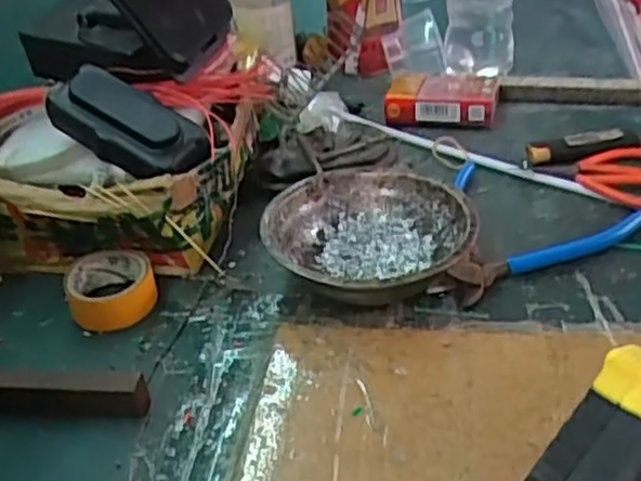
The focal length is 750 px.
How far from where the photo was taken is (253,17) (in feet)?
2.26

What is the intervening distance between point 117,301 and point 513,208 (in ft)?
0.90

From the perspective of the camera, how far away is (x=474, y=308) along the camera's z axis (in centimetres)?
44.4

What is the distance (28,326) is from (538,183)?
14.26 inches

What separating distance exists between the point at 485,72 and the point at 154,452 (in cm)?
49.4

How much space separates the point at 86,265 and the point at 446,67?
1.312 feet

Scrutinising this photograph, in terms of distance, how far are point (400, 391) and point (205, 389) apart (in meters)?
0.11

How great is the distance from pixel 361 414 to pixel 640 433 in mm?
215

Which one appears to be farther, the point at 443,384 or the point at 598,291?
the point at 598,291

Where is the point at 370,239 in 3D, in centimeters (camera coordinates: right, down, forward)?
(3.2, 0.0, 48.7)

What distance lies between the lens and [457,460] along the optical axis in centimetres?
35.4

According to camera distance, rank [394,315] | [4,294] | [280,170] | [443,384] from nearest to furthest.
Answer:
[443,384], [394,315], [4,294], [280,170]

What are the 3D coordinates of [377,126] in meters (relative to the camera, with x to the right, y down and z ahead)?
(0.047, -0.094, 0.619)

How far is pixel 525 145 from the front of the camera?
0.58 meters

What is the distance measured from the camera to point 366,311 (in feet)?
1.46

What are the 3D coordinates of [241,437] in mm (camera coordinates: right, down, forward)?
(-40, 99, 378)

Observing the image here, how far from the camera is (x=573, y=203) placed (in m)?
0.53

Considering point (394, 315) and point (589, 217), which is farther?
point (589, 217)

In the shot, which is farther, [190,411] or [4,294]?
[4,294]

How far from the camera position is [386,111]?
63.6cm

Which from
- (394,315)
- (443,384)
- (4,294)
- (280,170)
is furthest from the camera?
(280,170)

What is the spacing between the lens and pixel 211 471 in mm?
365

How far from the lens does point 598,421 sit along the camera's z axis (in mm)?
186
